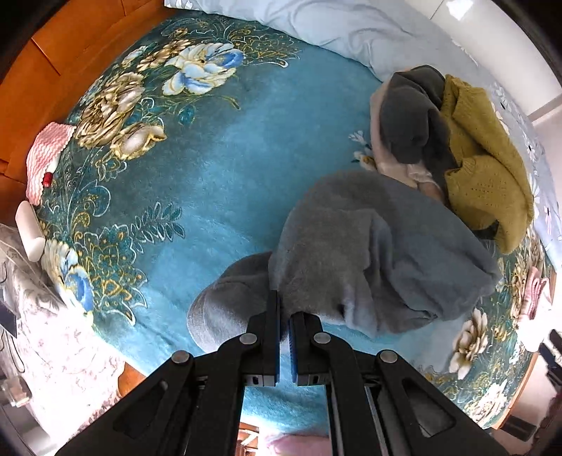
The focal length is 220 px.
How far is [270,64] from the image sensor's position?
31.7cm

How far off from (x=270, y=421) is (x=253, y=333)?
0.28 m

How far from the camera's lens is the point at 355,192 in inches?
6.26

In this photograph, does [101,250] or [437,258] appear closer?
[437,258]

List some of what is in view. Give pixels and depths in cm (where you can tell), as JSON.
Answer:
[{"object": "orange wooden headboard", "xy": [63, 56]}, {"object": "grey fleece garment", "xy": [368, 253]}, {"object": "teal plush blanket", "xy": [217, 168], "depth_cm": 28.5}, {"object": "mustard knit sweater", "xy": [484, 168]}]

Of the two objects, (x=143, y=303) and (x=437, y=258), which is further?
(x=143, y=303)

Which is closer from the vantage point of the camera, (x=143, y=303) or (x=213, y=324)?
(x=213, y=324)

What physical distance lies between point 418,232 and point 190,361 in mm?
178

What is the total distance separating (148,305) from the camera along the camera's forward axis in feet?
0.83

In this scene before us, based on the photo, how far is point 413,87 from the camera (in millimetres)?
207

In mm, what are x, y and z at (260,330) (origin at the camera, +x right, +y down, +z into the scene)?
(-8, 37, 81)

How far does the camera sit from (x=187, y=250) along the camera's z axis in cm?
26.7

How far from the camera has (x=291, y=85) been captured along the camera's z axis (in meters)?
0.31

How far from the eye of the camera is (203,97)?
0.993ft

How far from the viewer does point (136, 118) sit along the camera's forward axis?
0.29 m

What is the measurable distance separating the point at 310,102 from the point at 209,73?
204 mm

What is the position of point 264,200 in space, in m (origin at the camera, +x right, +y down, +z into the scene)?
(-0.021, -0.048, 0.282)

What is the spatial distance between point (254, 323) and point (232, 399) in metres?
0.04
